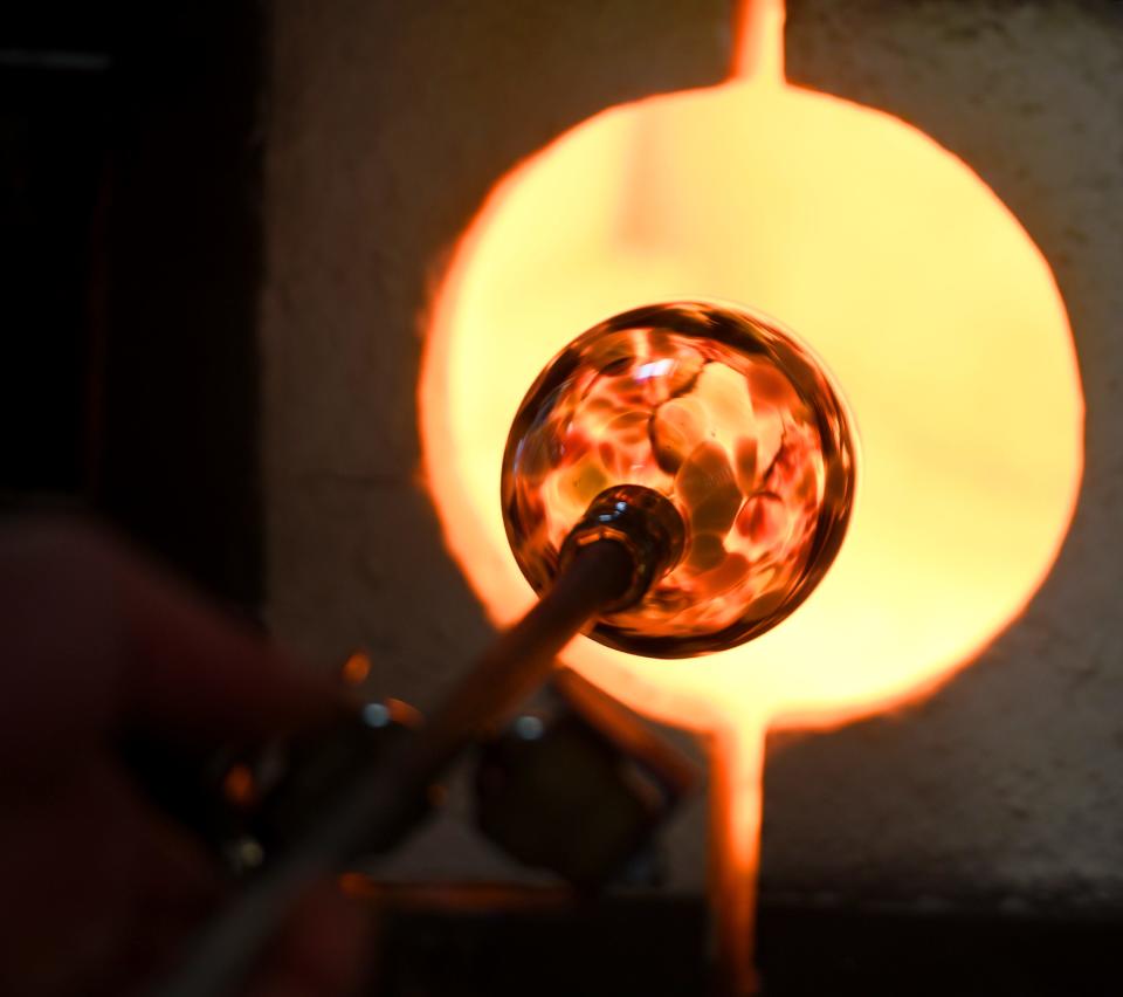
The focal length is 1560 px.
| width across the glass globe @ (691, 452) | 3.9 inches |
